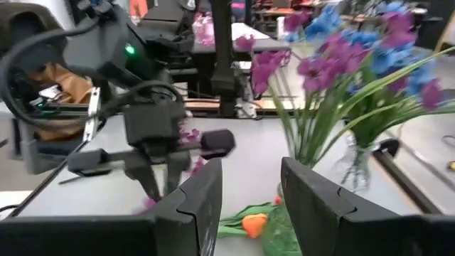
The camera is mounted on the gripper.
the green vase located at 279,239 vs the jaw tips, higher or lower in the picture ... lower
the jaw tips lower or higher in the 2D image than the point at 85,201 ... higher
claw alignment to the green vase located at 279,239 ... 5 cm right / 19 cm down
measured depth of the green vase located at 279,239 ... 30 cm
